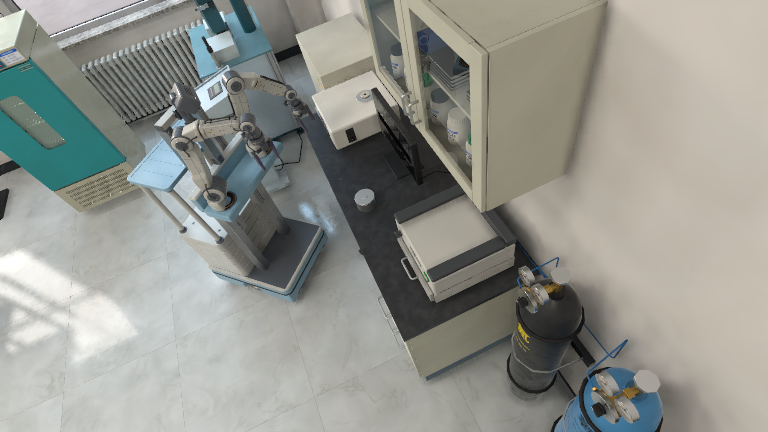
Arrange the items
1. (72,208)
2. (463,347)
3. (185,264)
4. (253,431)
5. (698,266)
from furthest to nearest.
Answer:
(72,208)
(185,264)
(253,431)
(463,347)
(698,266)

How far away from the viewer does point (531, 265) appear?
76.53 inches

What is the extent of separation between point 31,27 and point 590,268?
4012mm

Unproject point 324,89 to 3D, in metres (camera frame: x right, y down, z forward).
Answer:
(-0.396, -0.842, 2.818)

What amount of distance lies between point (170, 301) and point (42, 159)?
5.213ft

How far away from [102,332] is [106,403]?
21.92 inches

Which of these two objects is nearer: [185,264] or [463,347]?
[463,347]

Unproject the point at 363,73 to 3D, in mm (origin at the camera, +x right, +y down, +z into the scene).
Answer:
(-138, -957, 2844)

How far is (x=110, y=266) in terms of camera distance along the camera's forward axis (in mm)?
3468

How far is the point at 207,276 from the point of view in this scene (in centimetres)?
322.9

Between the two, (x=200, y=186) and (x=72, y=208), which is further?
(x=72, y=208)

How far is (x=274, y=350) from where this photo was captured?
2777 millimetres

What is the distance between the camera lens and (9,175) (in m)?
4.480

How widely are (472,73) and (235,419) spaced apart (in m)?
2.477

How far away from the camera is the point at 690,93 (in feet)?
2.779

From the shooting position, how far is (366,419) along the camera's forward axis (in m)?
2.427

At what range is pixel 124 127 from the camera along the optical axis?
3962mm

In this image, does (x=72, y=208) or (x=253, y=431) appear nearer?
(x=253, y=431)

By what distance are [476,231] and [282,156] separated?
2487 mm

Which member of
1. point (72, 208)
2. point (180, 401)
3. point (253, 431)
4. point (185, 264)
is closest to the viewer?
point (253, 431)

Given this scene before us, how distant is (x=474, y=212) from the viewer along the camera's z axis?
6.334 ft

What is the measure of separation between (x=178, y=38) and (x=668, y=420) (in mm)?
4661

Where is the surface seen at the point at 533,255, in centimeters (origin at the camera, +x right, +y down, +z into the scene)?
(68.8, 18.2, 194.9)
